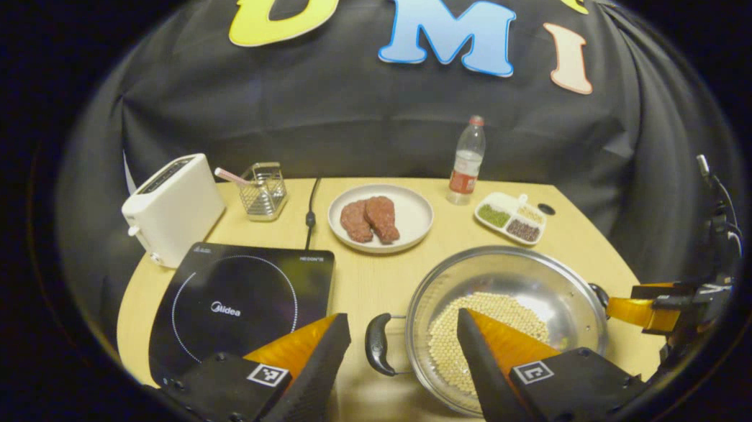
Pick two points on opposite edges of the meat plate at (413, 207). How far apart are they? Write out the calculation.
Actual span: about 20.2 cm
Opposite edges: (328, 218), (432, 218)
Span in the image = 432 - 328 = 104 px
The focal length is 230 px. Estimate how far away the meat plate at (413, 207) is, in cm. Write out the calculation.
Distance from the camera = focal length * actual span / span in the image = 230 * 20.2 / 104 = 44.7 cm
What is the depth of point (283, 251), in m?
0.308
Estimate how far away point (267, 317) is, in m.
0.214
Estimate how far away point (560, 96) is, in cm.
42.9
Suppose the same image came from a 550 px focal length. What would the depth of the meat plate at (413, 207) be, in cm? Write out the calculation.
Distance from the camera = focal length * actual span / span in the image = 550 * 20.2 / 104 = 106.8 cm
